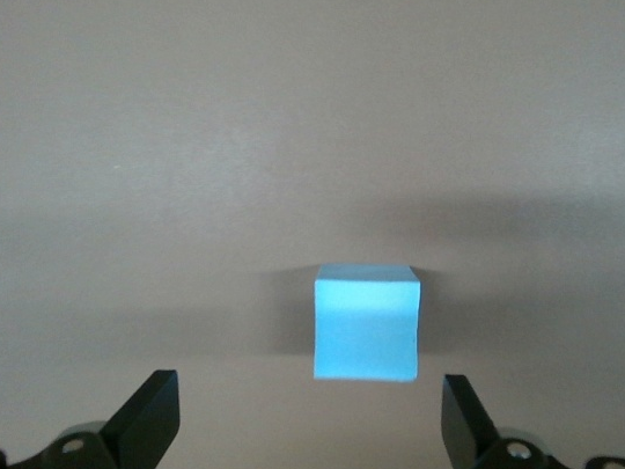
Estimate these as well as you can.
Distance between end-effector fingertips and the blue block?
Roughly 3.7 inches
